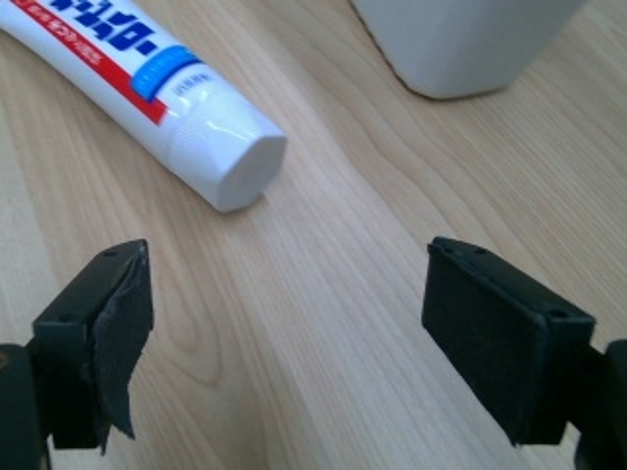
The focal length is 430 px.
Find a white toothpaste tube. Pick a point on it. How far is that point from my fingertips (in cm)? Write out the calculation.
Where the fingertips would meet: at (285, 259), depth ≈ 11.2 cm
White toothpaste tube: at (159, 91), depth ≈ 15.1 cm
Ahead = object depth − fingertip depth = 15.1 − 11.2 = 3.9 cm
Right of the fingertips ≈ -4.2 cm
Down from the fingertips ≈ -5.8 cm
Straight-line distance = √(ahead² + right² + down²) = √(3.9² + (-4.2)² + (-5.8)²) = 8.2 cm
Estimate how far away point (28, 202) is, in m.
0.166
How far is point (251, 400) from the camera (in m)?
0.143
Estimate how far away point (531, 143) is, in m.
0.207
